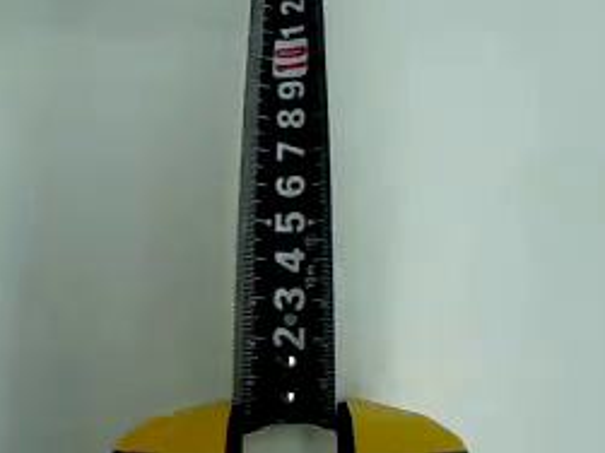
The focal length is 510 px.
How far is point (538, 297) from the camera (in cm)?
13.6
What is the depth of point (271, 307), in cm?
11.9
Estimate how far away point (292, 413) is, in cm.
10.9
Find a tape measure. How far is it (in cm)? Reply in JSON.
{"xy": [285, 362], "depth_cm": 11.3}
